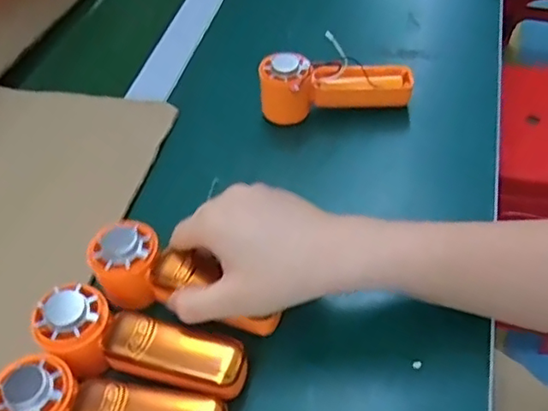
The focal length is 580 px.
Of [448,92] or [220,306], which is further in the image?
[448,92]

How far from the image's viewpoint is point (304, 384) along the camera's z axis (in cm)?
36.2

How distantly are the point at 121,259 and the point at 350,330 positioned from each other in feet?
0.512

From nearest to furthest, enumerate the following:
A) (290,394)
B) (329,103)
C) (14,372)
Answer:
(14,372)
(290,394)
(329,103)

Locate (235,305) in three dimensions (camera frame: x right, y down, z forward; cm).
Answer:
(-2.2, 5.7, 33.1)

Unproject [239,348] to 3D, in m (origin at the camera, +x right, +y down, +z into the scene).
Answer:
(-0.021, 0.086, 0.346)

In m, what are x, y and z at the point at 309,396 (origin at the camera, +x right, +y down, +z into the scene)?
(0.022, 0.118, 0.357)

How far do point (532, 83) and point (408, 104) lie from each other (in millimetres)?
513

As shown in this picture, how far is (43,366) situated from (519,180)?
0.716m

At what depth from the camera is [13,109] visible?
544 mm

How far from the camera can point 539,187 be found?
834 mm

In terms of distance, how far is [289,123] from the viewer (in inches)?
19.65

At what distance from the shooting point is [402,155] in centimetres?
50.8

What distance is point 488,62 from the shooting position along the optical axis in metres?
0.521

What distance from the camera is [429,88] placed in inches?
20.28

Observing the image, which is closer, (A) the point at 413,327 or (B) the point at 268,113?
(A) the point at 413,327

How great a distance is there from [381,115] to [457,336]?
0.699ft

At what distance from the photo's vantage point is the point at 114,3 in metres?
0.887

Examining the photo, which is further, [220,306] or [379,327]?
[379,327]

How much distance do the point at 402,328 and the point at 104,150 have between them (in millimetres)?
288

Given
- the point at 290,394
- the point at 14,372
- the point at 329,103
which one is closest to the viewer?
the point at 14,372

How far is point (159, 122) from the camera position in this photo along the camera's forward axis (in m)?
0.513

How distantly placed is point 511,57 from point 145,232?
1643 millimetres
